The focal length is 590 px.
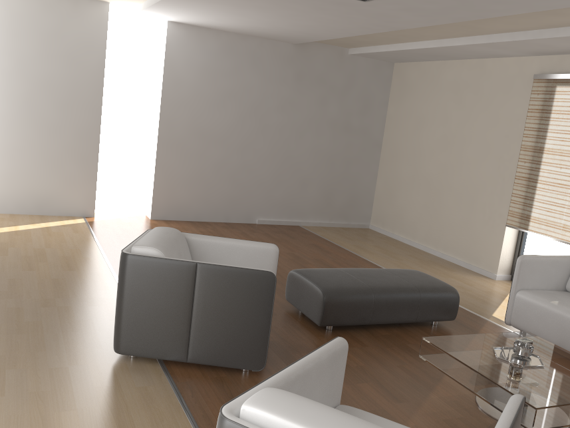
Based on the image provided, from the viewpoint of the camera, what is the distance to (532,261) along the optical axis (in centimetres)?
486

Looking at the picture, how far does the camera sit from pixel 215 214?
8.07 metres

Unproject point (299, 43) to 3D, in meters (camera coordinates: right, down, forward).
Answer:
(0.20, -2.33, 8.08)

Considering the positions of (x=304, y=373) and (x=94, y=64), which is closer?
(x=304, y=373)

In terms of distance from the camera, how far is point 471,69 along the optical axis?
7271mm

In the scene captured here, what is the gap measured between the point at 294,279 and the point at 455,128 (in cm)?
383

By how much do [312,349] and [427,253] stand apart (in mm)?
4107

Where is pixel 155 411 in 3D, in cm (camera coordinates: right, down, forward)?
(-65, 99, 296)

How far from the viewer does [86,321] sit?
403 cm

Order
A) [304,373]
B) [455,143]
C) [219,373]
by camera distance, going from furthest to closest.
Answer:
[455,143] > [219,373] > [304,373]

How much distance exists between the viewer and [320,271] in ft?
15.6

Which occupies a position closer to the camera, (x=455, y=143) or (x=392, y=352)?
(x=392, y=352)

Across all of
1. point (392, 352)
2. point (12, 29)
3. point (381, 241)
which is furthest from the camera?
point (381, 241)

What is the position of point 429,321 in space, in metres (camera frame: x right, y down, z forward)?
(1.16, 0.86, 4.73)

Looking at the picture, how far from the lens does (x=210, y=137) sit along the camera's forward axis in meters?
7.82

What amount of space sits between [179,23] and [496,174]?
426 cm

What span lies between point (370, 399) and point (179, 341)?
1154 millimetres

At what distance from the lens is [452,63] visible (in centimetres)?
759

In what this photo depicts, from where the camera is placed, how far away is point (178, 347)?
3.43m

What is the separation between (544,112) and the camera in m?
6.23

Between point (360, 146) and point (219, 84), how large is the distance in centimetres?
234

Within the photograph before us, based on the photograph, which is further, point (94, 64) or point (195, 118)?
point (195, 118)

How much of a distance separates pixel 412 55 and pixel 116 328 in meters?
5.67
